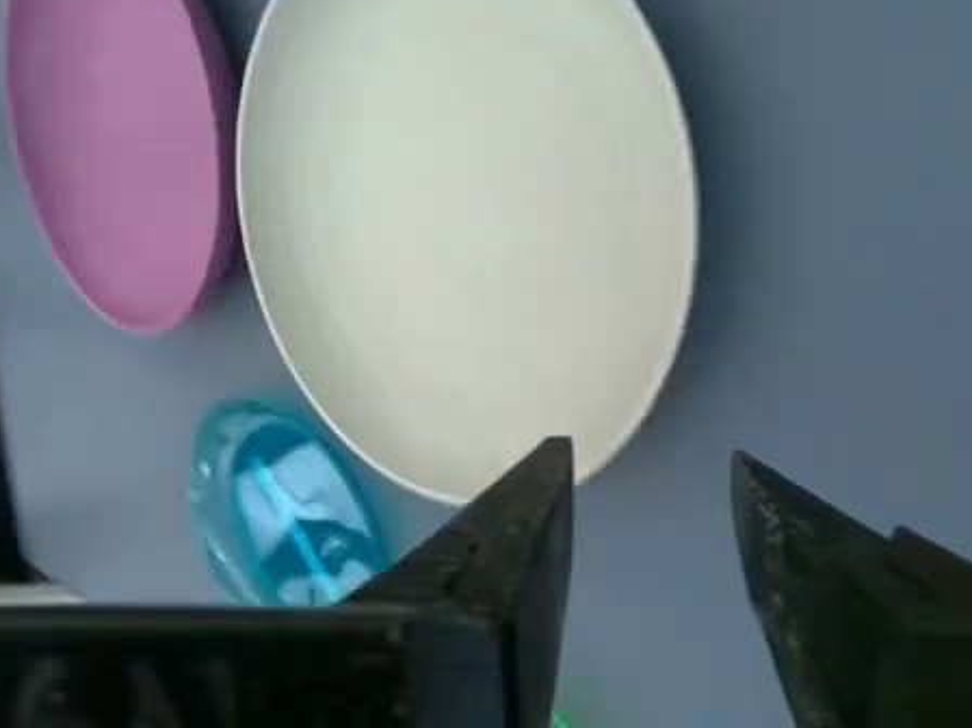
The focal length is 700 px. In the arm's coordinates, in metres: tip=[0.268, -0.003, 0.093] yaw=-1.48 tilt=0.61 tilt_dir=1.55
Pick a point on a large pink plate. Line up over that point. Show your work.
Large pink plate: at (117, 74)
Going straight down, the gripper lands at: (838, 316)
Error right in the picture ≈ -0.351 m
Error up in the picture ≈ 0.075 m
Picture right, in the arm's axes = (cos(yaw), sin(yaw)) = (cos(-1.48), sin(-1.48)) = (0.091, -0.996)
Picture up, in the arm's axes = (-sin(yaw), cos(yaw)) = (0.996, 0.091)
Move = error right · picture right + error up · picture up = -0.351 · (0.091, -0.996) + 0.075 · (0.996, 0.091) = (0.043, 0.356) m
Goal = tip + move = (0.268, -0.003) + (0.043, 0.356) = (0.311, 0.353) m
Distance to move = √(0.043² + 0.356²) = 0.359 m
Lined up before moving (within 0.02 m)? 0.359 ≥ 0.02, so no
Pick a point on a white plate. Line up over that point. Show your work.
White plate: at (468, 185)
Going straight down, the gripper lands at: (838, 316)
Error right in the picture ≈ -0.128 m
Error up in the picture ≈ 0.031 m
Picture right, in the arm's axes = (cos(yaw), sin(yaw)) = (cos(-1.48), sin(-1.48)) = (0.091, -0.996)
Picture up, in the arm's axes = (-sin(yaw), cos(yaw)) = (0.996, 0.091)
Move = error right · picture right + error up · picture up = -0.128 · (0.091, -0.996) + 0.031 · (0.996, 0.091) = (0.019, 0.130) m
Goal = tip + move = (0.268, -0.003) + (0.019, 0.130) = (0.287, 0.127) m
Distance to move = √(0.019² + 0.130²) = 0.131 m
Lined up before moving (within 0.02 m)? 0.131 ≥ 0.02, so no
